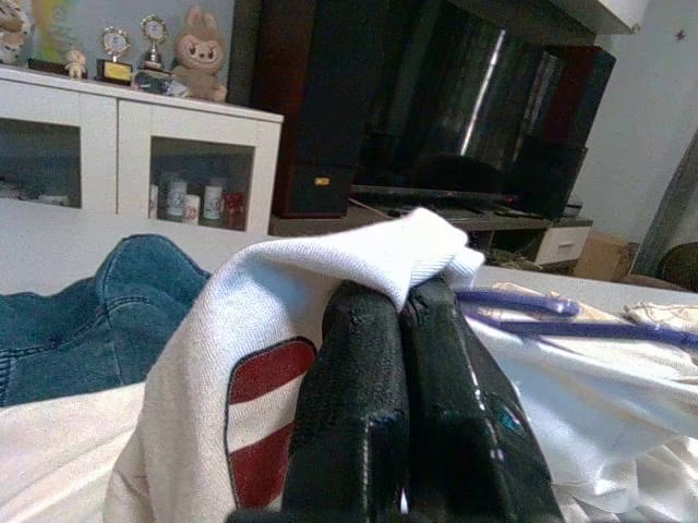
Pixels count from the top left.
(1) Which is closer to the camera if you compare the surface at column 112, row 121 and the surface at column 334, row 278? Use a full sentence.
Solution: From the camera's viewpoint, the closer of the surface at column 112, row 121 and the surface at column 334, row 278 is the surface at column 334, row 278.
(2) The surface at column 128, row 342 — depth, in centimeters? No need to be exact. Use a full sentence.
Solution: In this image, the depth of the surface at column 128, row 342 is roughly 28 cm.
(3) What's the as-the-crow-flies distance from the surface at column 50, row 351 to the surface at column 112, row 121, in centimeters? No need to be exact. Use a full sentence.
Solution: Between the surface at column 50, row 351 and the surface at column 112, row 121, the distance is 73 cm.
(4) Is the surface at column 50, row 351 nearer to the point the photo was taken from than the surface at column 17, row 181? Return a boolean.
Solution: True
